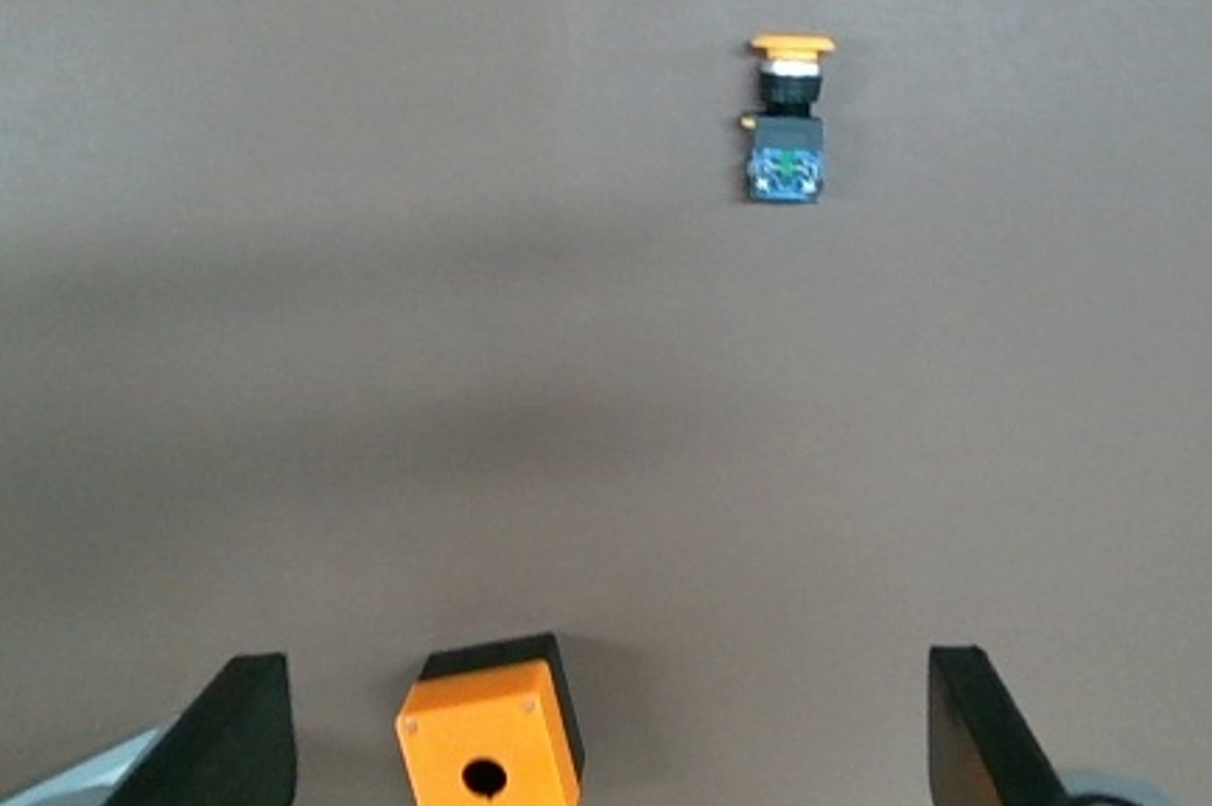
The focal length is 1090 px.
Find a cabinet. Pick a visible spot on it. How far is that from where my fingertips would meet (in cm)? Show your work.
Where the fingertips would meet: pixel (610, 670), depth ≈ 16.4 cm
Cabinet: pixel (491, 745), depth ≈ 52.0 cm
Ahead = object depth - fingertip depth = 52.0 - 16.4 = 35.6 cm
Right of the fingertips ≈ -8.1 cm
Down from the fingertips ≈ 16.7 cm
Total distance = √(ahead² + right² + down²) = √(35.6² + (-8.1)² + 16.7²) = 40.1 cm
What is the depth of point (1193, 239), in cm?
53.1
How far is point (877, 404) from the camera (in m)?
0.550
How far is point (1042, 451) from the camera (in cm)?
55.1
